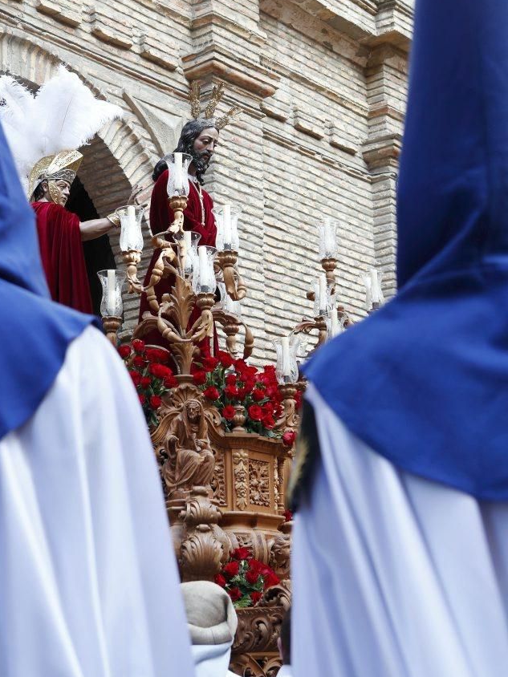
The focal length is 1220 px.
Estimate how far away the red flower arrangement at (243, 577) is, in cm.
528.1
